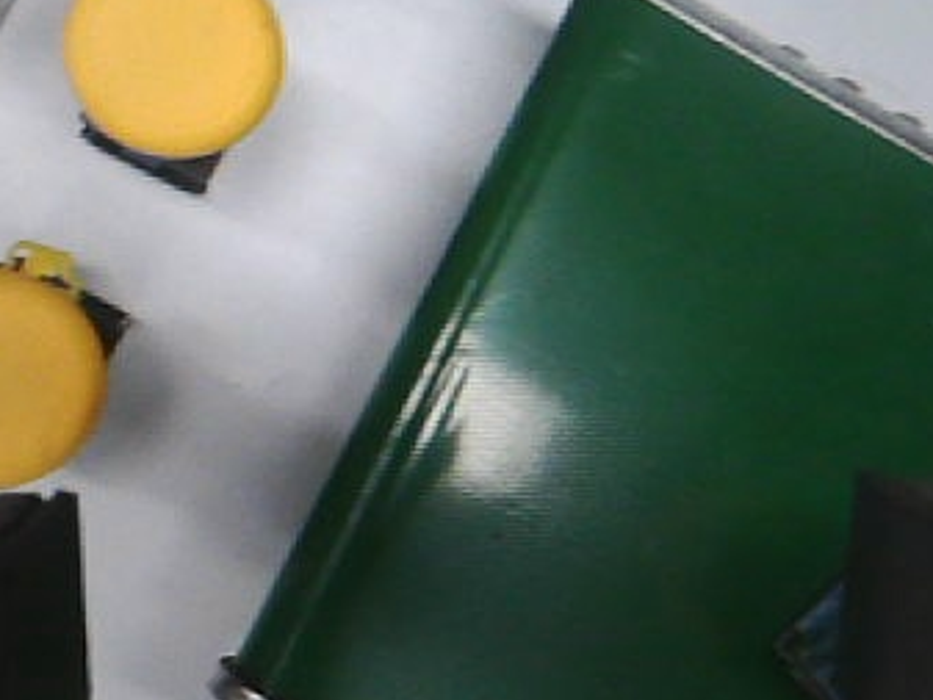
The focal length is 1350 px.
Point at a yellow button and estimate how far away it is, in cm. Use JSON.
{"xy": [170, 40], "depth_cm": 23.8}
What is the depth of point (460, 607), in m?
0.251
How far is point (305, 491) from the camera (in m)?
0.314
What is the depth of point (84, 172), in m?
0.307
